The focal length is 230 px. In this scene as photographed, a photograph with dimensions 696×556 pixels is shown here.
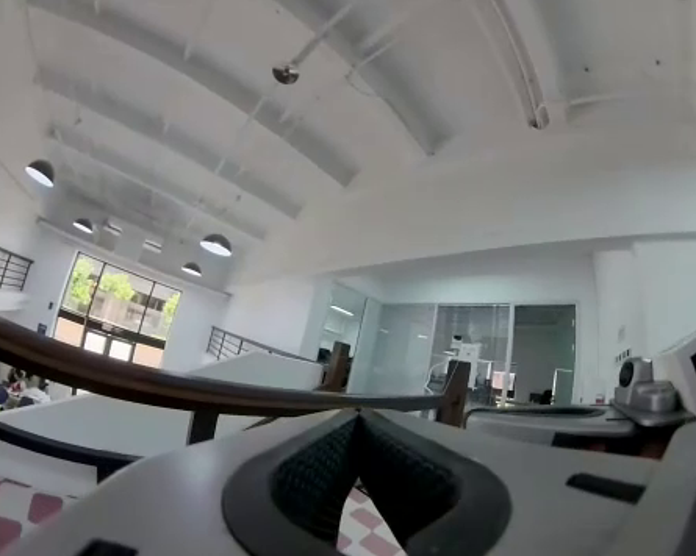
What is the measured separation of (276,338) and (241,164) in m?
3.153

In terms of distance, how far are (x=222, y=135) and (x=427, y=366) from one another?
16.439 ft

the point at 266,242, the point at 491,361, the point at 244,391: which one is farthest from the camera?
the point at 266,242

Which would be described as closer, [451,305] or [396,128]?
[396,128]

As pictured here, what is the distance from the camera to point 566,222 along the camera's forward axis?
1.325m

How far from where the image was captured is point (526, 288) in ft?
8.600

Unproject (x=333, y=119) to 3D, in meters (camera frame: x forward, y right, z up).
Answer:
(2.715, -0.188, 2.017)

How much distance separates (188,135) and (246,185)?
52.89 inches

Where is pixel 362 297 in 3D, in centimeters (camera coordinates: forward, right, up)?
(464.4, 27.8, -38.7)

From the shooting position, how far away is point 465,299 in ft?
11.589

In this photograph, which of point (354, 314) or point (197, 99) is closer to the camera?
point (197, 99)

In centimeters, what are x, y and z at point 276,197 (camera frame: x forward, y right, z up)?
(445.8, -140.8, 159.0)

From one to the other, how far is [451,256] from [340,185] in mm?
2253

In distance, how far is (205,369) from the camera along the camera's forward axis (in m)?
1.765

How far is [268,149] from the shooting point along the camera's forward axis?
338.7 centimetres

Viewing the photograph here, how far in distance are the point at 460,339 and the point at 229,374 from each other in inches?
76.70

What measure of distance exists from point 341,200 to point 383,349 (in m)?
2.821

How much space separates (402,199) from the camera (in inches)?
105.83

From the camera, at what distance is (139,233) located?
505.7 cm

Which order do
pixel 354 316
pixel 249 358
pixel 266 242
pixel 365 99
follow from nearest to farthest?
1. pixel 249 358
2. pixel 365 99
3. pixel 354 316
4. pixel 266 242

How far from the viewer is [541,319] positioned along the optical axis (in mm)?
2806

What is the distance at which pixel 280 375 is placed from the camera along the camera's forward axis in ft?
7.173
